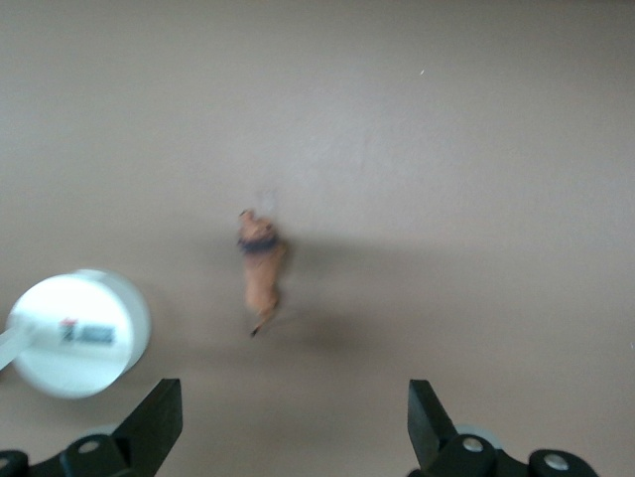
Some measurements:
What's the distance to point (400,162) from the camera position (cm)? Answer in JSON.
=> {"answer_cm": 37.3}
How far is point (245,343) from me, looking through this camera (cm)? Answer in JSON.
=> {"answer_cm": 39.8}
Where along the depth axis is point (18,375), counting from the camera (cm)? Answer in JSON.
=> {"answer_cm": 40.8}
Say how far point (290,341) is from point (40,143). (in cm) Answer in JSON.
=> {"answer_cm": 31.8}
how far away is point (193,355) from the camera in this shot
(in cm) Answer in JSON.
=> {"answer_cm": 40.1}
